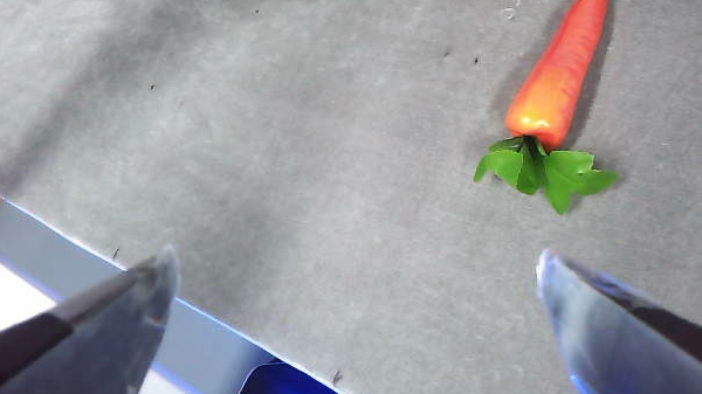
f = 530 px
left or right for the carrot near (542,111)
right

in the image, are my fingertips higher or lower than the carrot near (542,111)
lower

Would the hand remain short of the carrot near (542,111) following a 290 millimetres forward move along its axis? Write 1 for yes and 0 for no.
0

